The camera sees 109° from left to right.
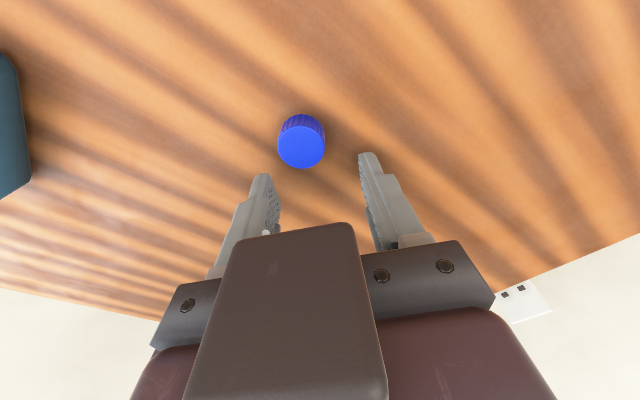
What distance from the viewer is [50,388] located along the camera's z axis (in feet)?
2.737

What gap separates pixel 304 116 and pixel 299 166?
0.030 meters

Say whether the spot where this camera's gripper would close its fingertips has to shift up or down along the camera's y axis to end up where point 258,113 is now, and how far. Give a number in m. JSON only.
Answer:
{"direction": "up", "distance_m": 0.039}

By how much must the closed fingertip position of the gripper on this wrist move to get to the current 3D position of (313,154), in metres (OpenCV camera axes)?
(-0.002, -0.014, -0.021)

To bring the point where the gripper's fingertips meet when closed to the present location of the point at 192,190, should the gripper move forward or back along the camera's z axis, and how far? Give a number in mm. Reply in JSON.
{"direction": "forward", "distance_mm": 19}

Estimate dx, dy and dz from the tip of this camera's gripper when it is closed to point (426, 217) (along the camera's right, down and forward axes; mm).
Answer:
(94, 29, 39)

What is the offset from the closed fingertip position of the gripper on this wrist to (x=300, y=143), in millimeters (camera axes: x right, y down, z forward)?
(-9, -19, -26)

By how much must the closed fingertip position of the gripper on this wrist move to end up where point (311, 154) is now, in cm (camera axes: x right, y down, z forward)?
(-0.3, -1.4, -2.1)

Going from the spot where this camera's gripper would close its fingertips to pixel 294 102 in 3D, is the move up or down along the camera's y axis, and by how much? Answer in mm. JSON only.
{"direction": "up", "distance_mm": 44}

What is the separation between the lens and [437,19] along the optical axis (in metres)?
0.110

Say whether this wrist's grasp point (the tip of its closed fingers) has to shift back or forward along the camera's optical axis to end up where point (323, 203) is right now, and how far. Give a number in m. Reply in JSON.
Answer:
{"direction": "forward", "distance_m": 0.028}

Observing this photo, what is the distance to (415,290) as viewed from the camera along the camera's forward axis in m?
0.061

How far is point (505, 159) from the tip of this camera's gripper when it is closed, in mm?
133

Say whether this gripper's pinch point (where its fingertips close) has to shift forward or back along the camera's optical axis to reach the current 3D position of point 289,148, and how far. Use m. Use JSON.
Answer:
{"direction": "back", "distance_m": 0.024}

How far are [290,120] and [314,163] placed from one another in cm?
2.9

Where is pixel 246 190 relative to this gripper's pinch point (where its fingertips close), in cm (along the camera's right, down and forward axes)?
(-5.5, 0.6, 1.9)

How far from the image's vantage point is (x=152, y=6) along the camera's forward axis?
0.349ft

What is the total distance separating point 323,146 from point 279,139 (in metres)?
0.026

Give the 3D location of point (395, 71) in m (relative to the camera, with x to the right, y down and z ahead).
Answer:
(0.041, -0.070, 0.124)

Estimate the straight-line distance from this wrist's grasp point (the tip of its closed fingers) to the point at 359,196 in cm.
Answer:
4.2
